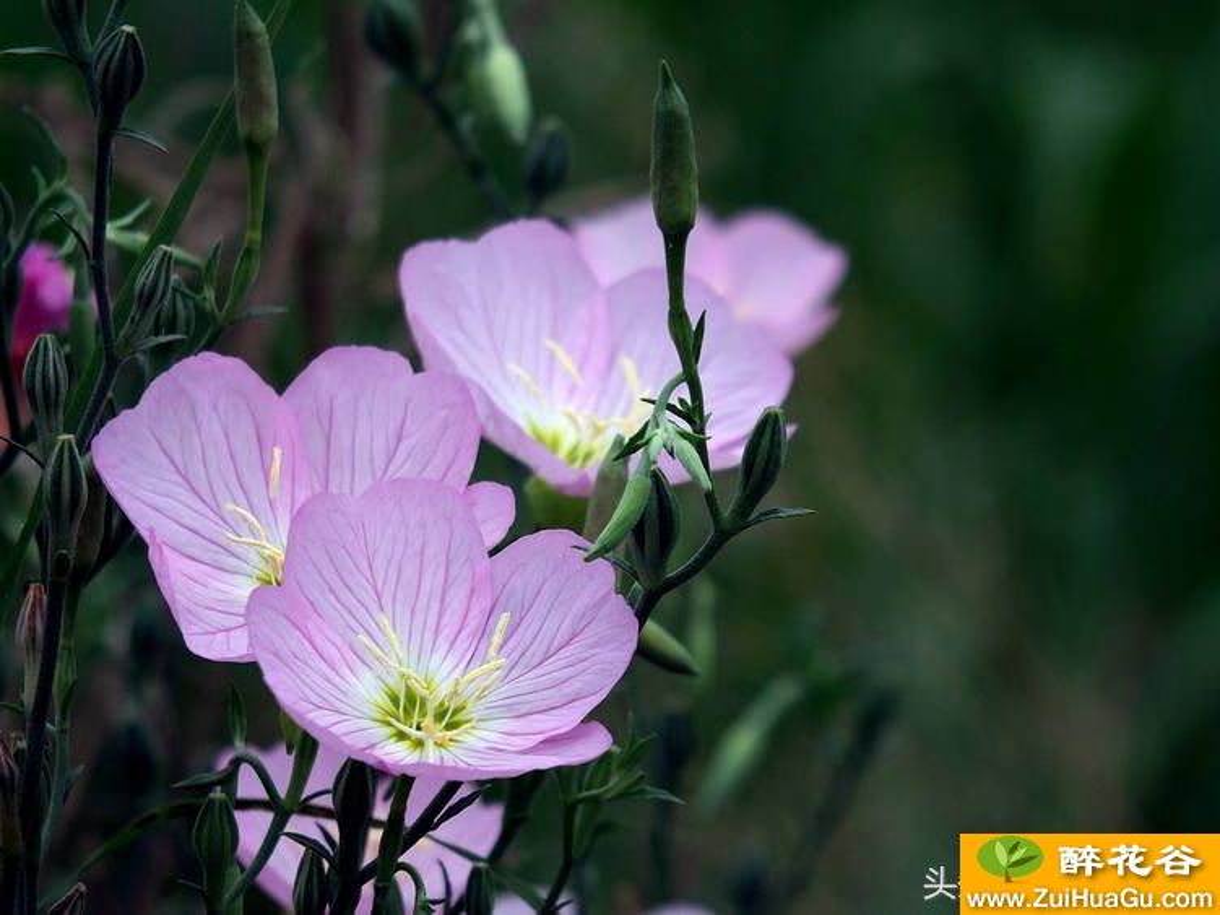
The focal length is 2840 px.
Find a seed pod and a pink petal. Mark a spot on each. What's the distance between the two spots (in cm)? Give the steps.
Seed pod: at (673, 160), depth ≈ 36.3 cm
Pink petal: at (207, 488), depth ≈ 36.4 cm
Offset across the image ≈ 7.3 cm
Depth offset = 36.4 − 36.3 = 0.1 cm
Distance = √(offset across the image² + depth offset²) = √(7.3² + 0.1²) = 7.3 cm
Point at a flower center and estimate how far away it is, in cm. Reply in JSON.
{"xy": [428, 696], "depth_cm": 36.2}
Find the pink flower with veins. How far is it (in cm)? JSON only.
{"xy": [272, 465], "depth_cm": 36.6}
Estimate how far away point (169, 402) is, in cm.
35.6
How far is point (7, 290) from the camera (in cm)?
39.8
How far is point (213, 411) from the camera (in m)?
0.362
